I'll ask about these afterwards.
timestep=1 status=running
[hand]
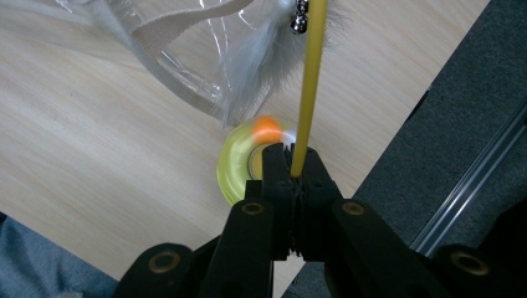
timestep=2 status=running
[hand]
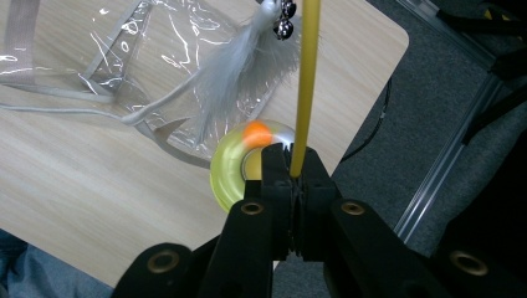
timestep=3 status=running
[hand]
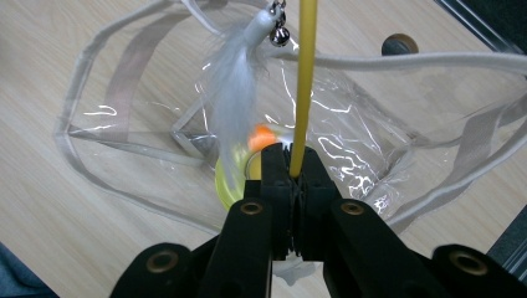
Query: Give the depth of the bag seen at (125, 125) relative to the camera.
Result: 0.268 meters
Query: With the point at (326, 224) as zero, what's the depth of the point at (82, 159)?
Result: 0.256 meters
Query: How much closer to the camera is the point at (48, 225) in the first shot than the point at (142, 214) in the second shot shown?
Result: 0.095 meters
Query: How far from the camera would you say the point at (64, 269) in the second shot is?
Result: 0.414 meters
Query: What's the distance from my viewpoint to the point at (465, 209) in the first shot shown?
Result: 1.014 meters
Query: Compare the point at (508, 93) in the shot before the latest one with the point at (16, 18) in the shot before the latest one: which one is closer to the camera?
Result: the point at (16, 18) in the shot before the latest one
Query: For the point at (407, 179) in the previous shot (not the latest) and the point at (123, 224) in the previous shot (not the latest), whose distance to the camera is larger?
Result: the point at (407, 179) in the previous shot (not the latest)
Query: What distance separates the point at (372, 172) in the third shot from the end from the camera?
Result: 0.988 meters
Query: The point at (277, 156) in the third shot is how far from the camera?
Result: 0.111 meters
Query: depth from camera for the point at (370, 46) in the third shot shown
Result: 0.352 meters
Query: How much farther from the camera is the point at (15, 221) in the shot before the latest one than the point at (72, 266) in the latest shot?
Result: 0.055 meters
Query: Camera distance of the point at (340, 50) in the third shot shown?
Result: 0.350 meters
